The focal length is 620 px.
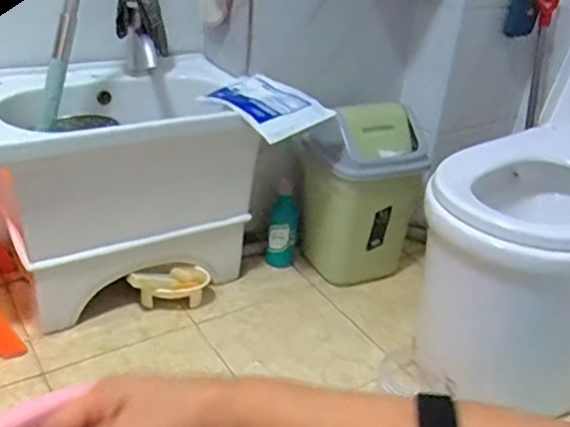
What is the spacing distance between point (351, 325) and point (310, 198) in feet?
1.160

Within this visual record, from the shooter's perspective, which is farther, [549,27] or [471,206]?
[549,27]

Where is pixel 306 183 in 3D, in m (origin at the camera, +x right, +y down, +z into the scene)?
(0.056, -0.077, 1.564)

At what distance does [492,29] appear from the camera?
1707 mm

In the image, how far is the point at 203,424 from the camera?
34.8 centimetres

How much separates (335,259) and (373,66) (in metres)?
0.535

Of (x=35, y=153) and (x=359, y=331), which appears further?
(x=359, y=331)

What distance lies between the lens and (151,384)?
38.3cm

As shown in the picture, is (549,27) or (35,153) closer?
(35,153)

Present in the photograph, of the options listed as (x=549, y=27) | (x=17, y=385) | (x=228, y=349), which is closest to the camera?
(x=17, y=385)

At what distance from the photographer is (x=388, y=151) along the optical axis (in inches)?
56.24

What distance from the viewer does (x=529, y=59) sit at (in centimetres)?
179.3

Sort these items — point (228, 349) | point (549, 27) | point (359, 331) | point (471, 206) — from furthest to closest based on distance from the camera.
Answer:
point (549, 27)
point (359, 331)
point (228, 349)
point (471, 206)

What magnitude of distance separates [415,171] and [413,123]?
0.534 feet

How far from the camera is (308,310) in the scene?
1.429 metres

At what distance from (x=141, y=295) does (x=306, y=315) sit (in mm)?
374

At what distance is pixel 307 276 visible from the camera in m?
1.578

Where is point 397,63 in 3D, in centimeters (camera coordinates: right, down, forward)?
(29.8, -39.6, 162.2)

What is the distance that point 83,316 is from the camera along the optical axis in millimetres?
1350

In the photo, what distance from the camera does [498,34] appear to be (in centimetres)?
172.2

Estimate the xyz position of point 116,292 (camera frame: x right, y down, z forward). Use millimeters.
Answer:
(-380, 179, 1392)

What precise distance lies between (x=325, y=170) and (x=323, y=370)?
1.570ft

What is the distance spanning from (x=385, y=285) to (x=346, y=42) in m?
0.643
